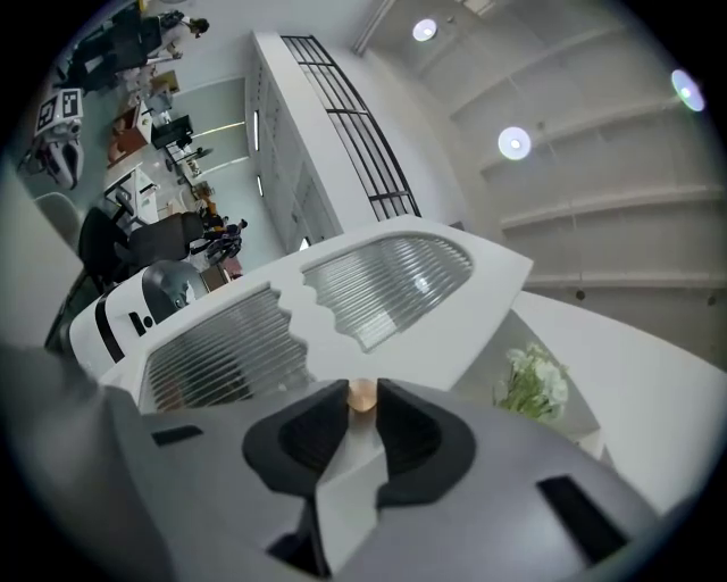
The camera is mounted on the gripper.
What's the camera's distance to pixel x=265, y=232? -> About 5.53 m.
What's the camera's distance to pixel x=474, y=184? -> About 3.10 m.
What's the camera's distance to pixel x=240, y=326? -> About 0.19 m.
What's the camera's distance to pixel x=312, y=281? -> About 0.23 m.
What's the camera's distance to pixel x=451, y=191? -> About 2.83 m.
